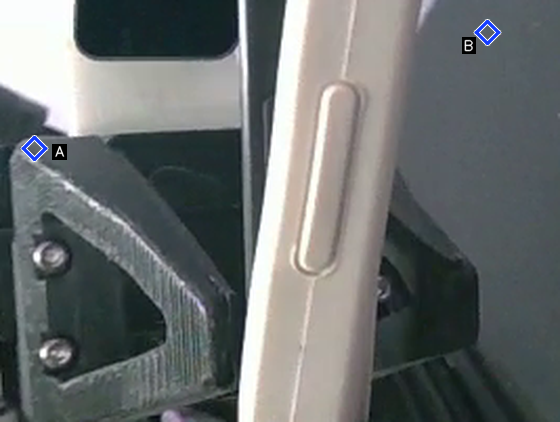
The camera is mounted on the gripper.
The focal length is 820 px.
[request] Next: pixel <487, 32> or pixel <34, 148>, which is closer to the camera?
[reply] pixel <34, 148>
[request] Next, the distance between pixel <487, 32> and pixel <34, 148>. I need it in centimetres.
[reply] 42.5 cm
